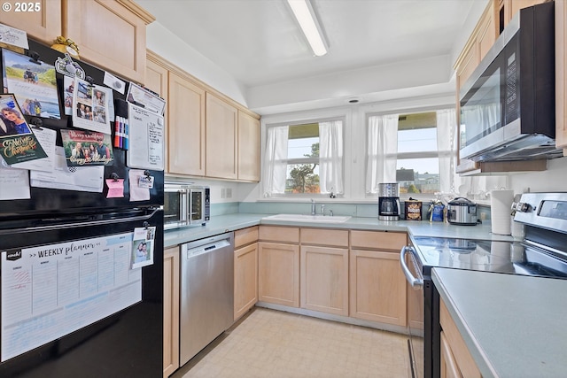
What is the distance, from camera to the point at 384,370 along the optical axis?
176 cm

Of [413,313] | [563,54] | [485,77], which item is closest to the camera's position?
[563,54]

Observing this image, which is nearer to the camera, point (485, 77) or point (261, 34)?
point (485, 77)

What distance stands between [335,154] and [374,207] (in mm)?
757

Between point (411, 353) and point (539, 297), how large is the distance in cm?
112

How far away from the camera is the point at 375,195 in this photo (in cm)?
292

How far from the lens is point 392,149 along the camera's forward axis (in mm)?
2869

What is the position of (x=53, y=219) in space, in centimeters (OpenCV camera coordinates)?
(-81, 11, 92)

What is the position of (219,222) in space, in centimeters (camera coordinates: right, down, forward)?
(-59, 31, 239)

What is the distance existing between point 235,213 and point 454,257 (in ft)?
8.28

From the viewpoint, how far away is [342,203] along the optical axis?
299 cm

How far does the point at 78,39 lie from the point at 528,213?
2.36 meters

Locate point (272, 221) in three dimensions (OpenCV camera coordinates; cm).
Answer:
(-11, 32, 259)

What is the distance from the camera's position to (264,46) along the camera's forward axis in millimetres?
2307

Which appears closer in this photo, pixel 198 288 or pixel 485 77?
pixel 485 77

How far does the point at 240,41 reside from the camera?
2236 millimetres

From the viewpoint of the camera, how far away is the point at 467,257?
46.3 inches

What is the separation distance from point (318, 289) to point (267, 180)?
4.89 ft

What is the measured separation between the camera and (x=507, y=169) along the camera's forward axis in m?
1.55

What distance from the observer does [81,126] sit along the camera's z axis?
984 mm

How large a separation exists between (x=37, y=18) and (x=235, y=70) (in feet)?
6.30

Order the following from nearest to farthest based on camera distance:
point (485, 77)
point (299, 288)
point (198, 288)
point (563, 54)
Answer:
1. point (563, 54)
2. point (485, 77)
3. point (198, 288)
4. point (299, 288)

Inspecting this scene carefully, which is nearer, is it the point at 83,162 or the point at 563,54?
the point at 563,54
